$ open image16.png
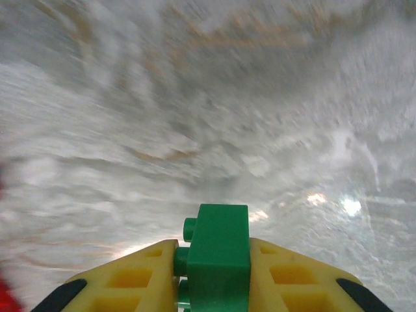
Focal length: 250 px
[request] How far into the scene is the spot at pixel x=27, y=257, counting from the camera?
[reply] 16.1 centimetres
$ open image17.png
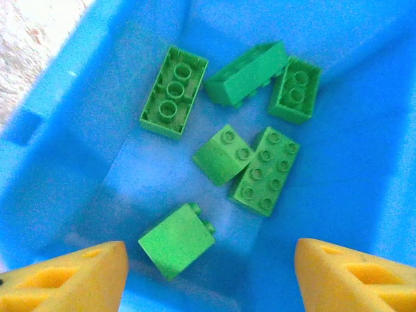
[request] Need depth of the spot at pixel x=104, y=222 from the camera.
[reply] 18.1 centimetres
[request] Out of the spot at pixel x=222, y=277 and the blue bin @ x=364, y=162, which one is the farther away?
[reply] the spot at pixel x=222, y=277
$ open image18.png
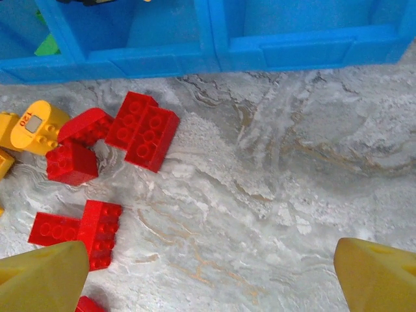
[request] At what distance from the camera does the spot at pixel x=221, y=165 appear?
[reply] 25.2 centimetres
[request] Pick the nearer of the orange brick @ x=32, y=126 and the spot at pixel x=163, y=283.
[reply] the spot at pixel x=163, y=283
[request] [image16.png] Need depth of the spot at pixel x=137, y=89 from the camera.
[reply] 13.1 centimetres
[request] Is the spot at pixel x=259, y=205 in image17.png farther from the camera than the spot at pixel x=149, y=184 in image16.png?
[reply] yes
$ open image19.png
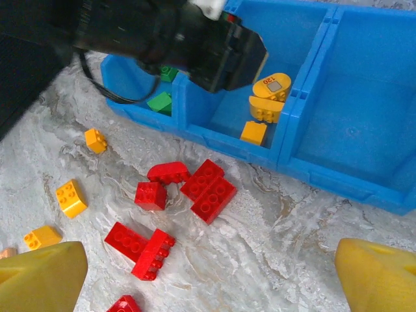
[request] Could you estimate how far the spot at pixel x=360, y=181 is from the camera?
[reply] 29.2 centimetres
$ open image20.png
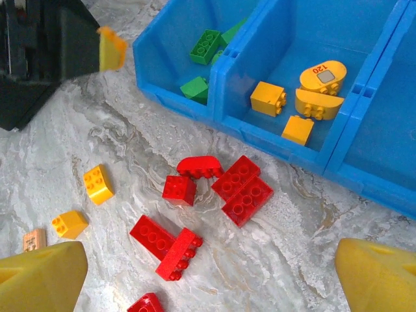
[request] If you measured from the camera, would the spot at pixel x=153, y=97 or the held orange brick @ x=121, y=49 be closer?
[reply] the held orange brick @ x=121, y=49
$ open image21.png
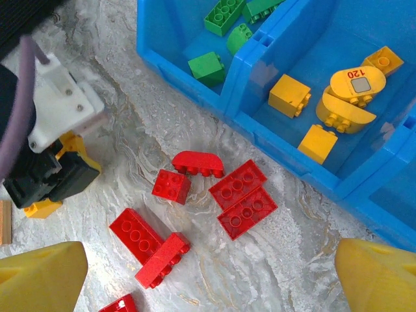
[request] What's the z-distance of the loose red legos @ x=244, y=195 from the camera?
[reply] 29.5 centimetres
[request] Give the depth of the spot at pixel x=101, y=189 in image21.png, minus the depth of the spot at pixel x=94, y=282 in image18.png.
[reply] 9.3 centimetres
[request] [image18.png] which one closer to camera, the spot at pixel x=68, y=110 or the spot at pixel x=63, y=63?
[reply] the spot at pixel x=63, y=63
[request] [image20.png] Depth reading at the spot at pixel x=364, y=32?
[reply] 35.7 centimetres
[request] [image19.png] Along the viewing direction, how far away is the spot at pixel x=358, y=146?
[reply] 36.7 centimetres
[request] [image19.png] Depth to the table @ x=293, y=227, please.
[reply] 33.6 centimetres
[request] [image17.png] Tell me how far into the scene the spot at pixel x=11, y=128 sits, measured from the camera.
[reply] 8.1 centimetres
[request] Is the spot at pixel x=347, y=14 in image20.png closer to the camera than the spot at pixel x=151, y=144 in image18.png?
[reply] no
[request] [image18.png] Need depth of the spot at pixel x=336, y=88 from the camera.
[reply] 24.4 centimetres
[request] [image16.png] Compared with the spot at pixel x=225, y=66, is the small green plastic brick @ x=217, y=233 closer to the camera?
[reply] yes
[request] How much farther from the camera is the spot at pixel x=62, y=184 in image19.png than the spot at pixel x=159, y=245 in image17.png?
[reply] 28.9 centimetres
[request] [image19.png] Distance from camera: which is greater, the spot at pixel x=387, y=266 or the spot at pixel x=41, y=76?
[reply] the spot at pixel x=41, y=76
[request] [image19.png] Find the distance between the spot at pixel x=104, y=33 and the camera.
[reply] 15.8 centimetres
